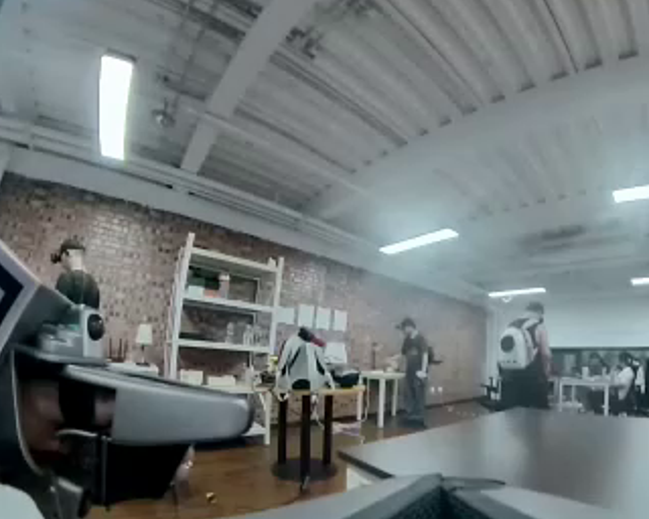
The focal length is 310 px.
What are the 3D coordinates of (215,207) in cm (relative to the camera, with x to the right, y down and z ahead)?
(-131.3, -63.1, 392.9)

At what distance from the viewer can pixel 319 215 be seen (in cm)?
409.8

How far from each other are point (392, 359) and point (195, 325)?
2.925 meters

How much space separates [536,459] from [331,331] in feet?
12.732

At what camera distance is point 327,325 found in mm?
4430

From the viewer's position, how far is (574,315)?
14.731 ft

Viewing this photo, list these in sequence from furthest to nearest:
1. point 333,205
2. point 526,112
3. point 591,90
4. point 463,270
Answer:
1. point 463,270
2. point 333,205
3. point 526,112
4. point 591,90

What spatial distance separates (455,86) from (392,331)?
393.4cm

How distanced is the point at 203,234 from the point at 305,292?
1487 millimetres

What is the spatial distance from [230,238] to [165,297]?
101.6 cm

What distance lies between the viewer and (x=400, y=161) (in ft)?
9.637

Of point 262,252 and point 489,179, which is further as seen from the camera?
point 262,252

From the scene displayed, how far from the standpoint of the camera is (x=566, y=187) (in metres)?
2.690

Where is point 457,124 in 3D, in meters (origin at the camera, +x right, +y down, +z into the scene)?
(1.041, -1.199, 2.417)

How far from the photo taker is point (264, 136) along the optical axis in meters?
3.147

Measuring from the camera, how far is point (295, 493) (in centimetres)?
195.6

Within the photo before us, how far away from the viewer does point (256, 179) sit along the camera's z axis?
4.016 m

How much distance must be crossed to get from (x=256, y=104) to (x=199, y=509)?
3.106 m

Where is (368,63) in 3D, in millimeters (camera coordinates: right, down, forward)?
(221, -1412, 2119)

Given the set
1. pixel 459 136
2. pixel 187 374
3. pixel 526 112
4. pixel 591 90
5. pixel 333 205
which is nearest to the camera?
pixel 591 90

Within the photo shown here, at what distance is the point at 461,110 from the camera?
7.494 feet

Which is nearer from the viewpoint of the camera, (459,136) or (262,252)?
(459,136)
